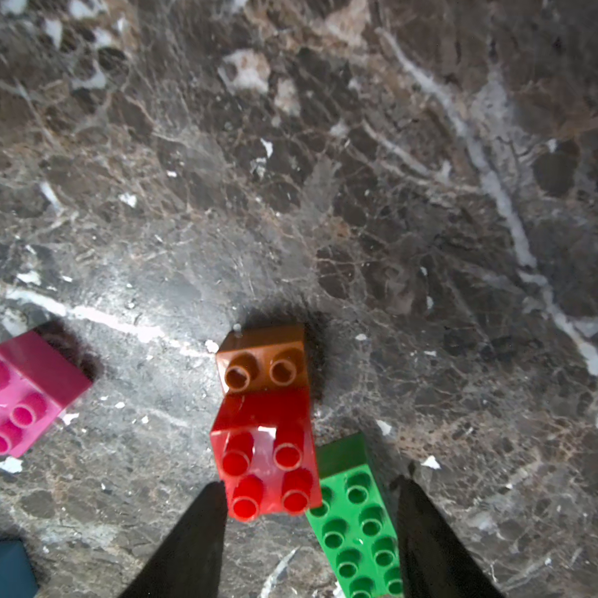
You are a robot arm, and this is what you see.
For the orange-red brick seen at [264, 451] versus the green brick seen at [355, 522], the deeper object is the green brick.
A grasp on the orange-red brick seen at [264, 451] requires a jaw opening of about 3.0cm.
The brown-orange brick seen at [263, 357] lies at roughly 11.8cm from the camera.
